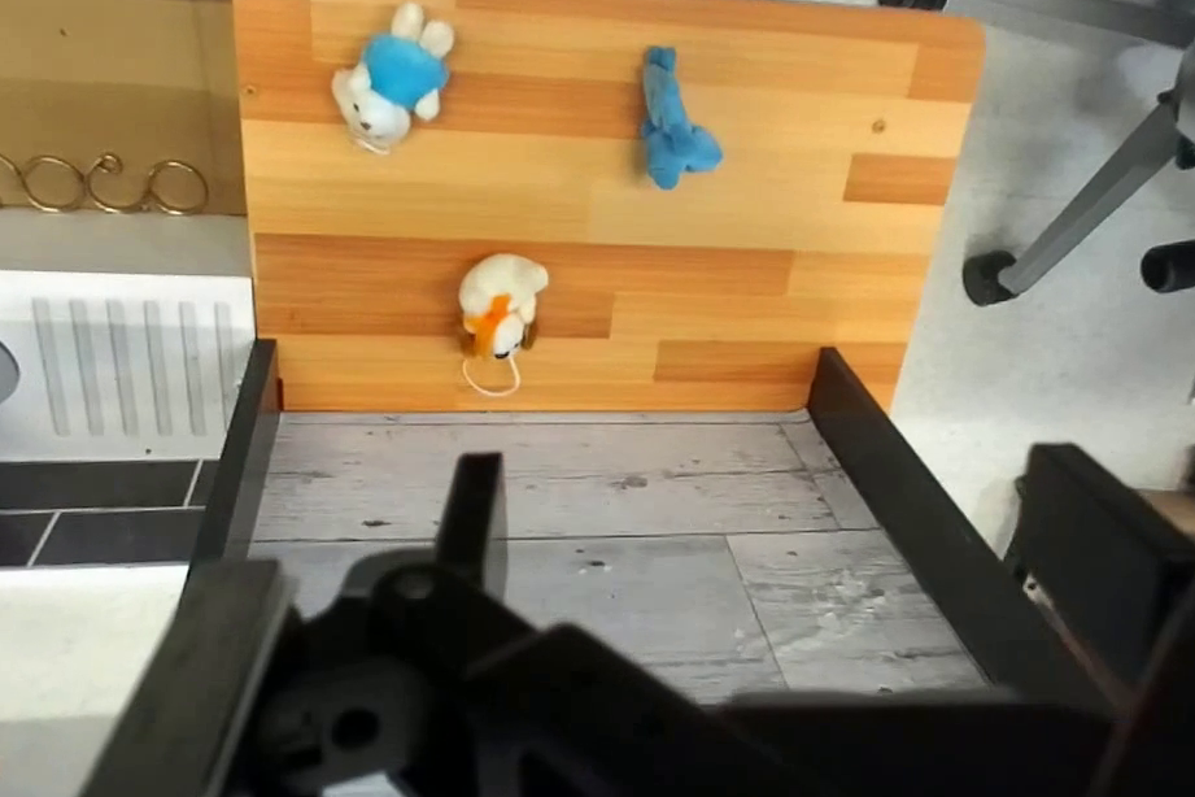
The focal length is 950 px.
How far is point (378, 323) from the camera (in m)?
0.554
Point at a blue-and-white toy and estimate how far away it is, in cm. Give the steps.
Location: (389, 86)
Edges: (365, 48), (436, 116)
Size in pixels = √((436 − 365)² + (116 − 48)²) = 98 px
True size ≈ 4.5 cm
Depth = focal length × true size / size in pixels = 950 × 4.5 / 98 = 43.6 cm
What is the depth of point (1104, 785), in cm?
7.4
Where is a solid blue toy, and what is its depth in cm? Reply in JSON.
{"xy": [684, 151], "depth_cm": 49.0}
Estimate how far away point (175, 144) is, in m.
0.586
